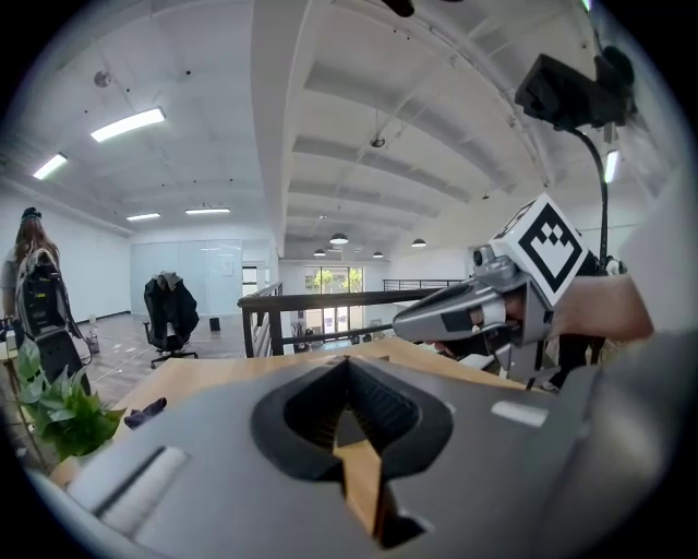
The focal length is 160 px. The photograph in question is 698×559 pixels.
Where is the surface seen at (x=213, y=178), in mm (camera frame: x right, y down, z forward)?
(-3090, -2320, 2860)

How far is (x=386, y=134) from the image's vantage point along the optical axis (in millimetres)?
2236

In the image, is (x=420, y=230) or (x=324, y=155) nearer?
(x=324, y=155)

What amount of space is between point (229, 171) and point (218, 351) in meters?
3.594

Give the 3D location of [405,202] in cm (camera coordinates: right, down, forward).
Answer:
(179.3, -234.8, 468.6)

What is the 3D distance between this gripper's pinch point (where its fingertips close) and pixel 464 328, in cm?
9.0

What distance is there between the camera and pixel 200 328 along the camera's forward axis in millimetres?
2882

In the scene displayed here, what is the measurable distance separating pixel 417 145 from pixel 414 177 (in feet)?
3.019

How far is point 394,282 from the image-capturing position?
638.7cm

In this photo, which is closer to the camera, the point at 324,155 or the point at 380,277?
the point at 324,155

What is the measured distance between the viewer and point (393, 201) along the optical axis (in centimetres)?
454.7

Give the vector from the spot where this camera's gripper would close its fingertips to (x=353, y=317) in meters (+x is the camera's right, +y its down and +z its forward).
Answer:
(0.272, 1.497, 6.429)

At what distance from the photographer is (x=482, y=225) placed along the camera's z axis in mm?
3977

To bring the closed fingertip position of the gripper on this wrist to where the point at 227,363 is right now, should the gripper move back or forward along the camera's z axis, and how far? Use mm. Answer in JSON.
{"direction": "forward", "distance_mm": 434}

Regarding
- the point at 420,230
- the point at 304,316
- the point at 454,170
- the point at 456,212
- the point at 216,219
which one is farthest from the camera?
the point at 304,316

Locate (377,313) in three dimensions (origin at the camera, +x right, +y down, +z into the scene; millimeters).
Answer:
(1256, 1434, 6570)

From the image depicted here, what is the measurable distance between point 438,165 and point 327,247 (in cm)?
446.0

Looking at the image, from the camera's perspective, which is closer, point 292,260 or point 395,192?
point 395,192

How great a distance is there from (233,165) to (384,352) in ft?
13.656

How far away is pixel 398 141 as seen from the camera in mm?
2453

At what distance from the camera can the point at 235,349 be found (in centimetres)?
219.2

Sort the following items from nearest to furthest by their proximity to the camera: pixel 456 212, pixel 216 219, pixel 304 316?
pixel 216 219 < pixel 456 212 < pixel 304 316

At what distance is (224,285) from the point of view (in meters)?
3.990

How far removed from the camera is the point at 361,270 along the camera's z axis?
638.8cm

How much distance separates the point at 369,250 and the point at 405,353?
5.884m

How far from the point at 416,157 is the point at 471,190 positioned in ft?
7.441

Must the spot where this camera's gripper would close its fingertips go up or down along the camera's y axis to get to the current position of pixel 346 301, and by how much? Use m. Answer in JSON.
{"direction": "down", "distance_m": 0.074}
